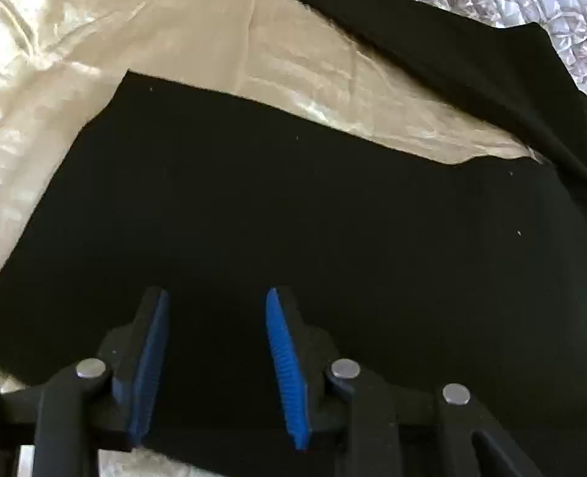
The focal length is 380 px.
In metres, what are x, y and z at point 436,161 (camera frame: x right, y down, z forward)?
(0.086, -0.043, 0.211)

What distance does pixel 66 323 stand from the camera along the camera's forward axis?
0.373ft

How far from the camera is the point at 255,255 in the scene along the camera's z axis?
0.150 m

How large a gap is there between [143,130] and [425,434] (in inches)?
6.43

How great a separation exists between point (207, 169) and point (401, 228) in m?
0.096

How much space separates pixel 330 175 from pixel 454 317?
90 millimetres

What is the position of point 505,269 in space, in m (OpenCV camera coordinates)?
(0.115, 0.019, 0.182)

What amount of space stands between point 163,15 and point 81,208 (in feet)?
0.514

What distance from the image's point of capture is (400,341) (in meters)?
0.151

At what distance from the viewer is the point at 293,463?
0.386 ft

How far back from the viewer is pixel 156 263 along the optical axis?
136mm

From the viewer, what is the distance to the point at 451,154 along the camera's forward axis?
0.736ft

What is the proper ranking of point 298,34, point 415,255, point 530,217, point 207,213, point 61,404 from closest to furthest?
1. point 61,404
2. point 207,213
3. point 415,255
4. point 530,217
5. point 298,34

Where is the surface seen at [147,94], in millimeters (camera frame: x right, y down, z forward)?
(-73, -73, 172)

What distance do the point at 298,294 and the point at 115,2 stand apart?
22.4cm

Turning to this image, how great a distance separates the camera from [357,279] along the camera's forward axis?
0.159 m

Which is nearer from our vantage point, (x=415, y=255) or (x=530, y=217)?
(x=415, y=255)

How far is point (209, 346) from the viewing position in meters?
0.129

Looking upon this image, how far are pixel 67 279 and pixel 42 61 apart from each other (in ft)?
0.452

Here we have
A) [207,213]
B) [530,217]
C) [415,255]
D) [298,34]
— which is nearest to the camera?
[207,213]

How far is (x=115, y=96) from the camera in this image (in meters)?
0.165

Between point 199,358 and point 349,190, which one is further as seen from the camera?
point 349,190

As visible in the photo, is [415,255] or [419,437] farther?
[415,255]
